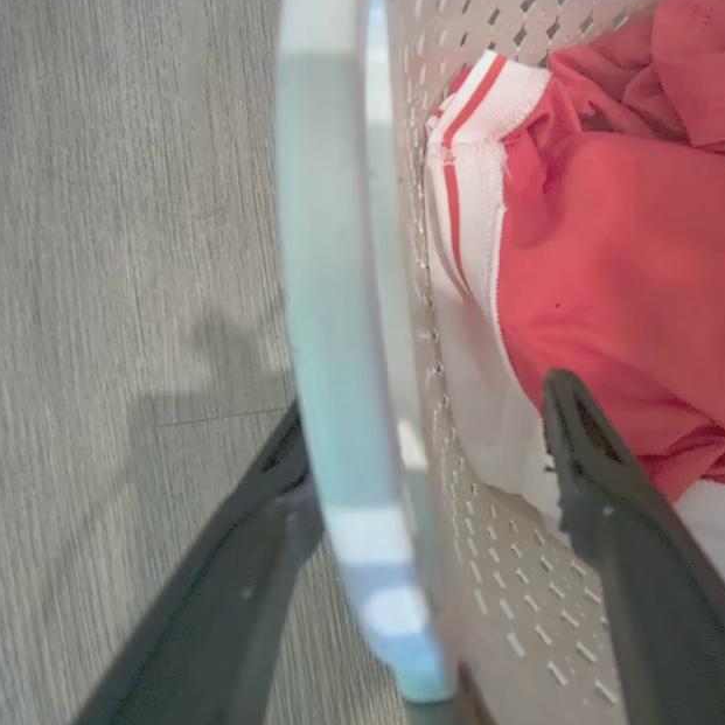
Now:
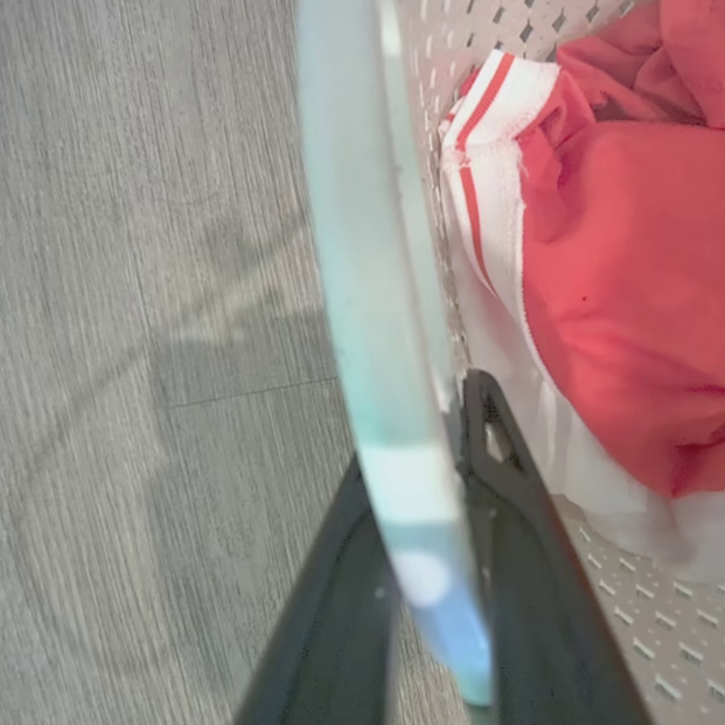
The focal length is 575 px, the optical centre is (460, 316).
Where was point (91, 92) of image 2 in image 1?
[102, 103]
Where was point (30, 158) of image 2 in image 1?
[34, 164]
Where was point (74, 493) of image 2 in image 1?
[48, 515]
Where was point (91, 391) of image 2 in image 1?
[76, 406]
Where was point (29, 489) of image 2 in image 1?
[1, 510]
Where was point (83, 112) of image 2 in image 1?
[92, 122]
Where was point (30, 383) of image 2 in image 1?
[13, 396]
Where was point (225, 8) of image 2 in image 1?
[243, 29]
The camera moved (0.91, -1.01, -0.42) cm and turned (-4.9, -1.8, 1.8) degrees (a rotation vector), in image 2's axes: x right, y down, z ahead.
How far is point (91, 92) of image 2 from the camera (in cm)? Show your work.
Same point in image 1: (102, 103)
Lens distortion: small
Corrected for the turn = (102, 103) rotated by (4.9, 1.8, -1.8) degrees = (107, 61)
Parallax in y = 61 - 92 = -31 px
Pixels from centre = 61 - 316 = -255 px
Depth = (focal length * move down - pixels from centre * move ahead) / parallax = (575 * (-1.01) - (-255) * (-0.42)) / (-31) = (-580.75 - 107.1) / (-31) = -687.85 / (-31) = 22.2 cm
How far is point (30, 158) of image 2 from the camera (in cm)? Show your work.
Same point in image 1: (34, 164)
Lens distortion: too large to triangulate
Depth by eye ~ 22.6 cm
